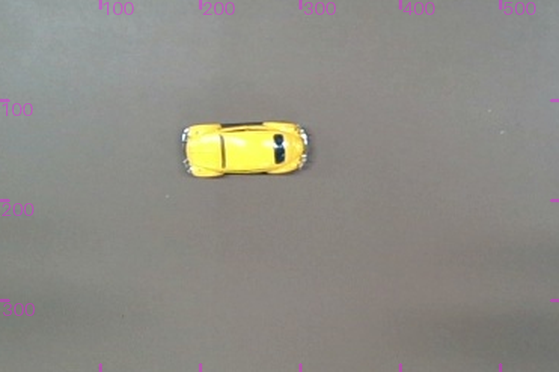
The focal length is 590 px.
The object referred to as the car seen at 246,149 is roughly 109 millimetres long.
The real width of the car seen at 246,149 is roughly 42 millimetres.
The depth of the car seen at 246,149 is 509 millimetres.
